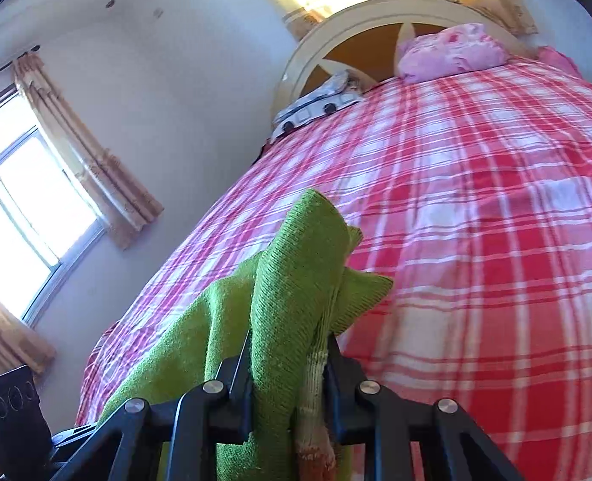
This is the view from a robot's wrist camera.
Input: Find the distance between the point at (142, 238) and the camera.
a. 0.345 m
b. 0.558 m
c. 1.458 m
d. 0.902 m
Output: c
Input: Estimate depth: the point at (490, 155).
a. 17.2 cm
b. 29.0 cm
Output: b
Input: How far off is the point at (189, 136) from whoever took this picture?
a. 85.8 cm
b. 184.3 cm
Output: b
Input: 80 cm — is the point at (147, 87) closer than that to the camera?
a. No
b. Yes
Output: a
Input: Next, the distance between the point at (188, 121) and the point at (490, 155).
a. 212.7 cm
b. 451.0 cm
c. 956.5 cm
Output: a
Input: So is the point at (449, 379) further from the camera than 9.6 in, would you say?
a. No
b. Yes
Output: a
